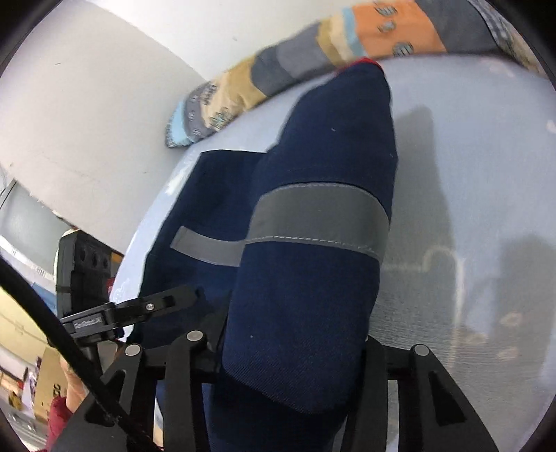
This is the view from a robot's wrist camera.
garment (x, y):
(306, 296)
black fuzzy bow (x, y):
No black fuzzy bow in this image.
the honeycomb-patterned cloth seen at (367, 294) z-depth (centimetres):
Not in this picture.
